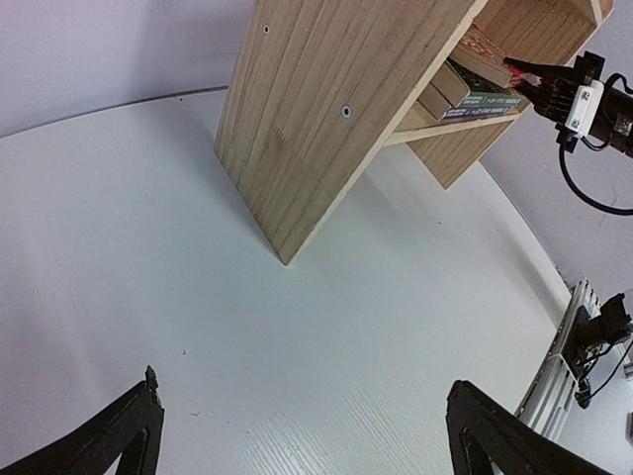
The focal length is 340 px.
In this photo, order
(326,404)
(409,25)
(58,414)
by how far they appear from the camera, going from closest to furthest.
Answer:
(409,25)
(58,414)
(326,404)

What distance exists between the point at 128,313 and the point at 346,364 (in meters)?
0.243

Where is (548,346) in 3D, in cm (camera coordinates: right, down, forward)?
(46.4, 22.1, 50.9)

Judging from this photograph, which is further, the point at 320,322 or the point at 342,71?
the point at 320,322

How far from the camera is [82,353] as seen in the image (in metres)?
0.261

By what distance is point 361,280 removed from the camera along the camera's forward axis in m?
0.430

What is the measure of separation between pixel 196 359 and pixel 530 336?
555 millimetres

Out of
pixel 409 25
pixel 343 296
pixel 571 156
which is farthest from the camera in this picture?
pixel 571 156

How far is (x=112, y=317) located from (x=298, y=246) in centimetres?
21.1

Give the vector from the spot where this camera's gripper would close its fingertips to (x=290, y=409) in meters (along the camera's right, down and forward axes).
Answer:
(-0.017, 0.128, 0.219)

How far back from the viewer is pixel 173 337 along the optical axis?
12.14 inches

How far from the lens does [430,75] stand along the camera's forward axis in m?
0.193

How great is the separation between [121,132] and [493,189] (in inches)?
29.84

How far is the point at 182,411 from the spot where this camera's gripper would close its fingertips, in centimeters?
24.4

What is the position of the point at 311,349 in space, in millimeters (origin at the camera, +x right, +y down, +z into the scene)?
(4, 129, 356)

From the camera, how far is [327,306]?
1.289 ft

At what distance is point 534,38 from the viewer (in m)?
0.380

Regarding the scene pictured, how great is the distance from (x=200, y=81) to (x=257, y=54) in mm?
264

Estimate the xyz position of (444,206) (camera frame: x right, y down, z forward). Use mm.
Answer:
(254, -48, 589)

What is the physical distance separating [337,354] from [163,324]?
19.2 cm

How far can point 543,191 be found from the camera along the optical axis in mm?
682

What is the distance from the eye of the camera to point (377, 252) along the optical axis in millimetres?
466

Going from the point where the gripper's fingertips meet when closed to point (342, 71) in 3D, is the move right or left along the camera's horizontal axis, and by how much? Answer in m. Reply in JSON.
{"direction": "right", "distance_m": 0.027}

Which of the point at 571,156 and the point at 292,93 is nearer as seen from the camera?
the point at 292,93

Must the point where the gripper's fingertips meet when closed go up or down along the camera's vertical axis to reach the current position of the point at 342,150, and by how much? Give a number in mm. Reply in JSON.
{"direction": "up", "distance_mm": 118}

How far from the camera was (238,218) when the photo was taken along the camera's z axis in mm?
412

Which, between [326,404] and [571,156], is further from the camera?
[571,156]
